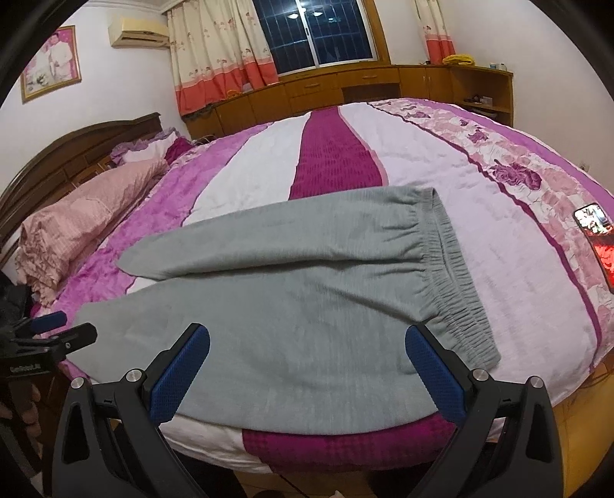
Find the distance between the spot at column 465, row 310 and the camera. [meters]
approximately 0.172 meters
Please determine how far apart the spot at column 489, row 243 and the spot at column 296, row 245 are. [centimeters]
approximately 23.6 centimeters
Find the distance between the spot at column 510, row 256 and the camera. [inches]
approximately 7.6 inches
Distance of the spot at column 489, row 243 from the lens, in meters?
approximately 0.218 meters
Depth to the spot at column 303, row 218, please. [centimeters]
approximately 34.7 centimeters
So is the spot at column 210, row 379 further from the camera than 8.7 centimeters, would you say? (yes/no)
yes
